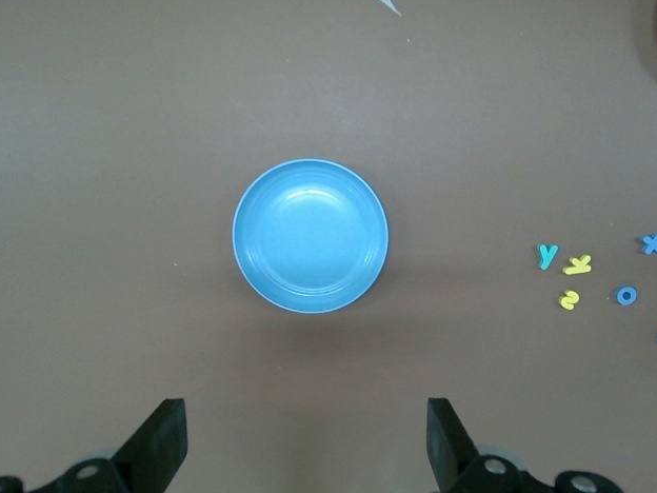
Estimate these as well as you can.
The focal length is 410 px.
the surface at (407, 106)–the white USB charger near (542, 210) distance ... Not in this picture
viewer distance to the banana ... Not in the image
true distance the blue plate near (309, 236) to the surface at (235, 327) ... 164 millimeters
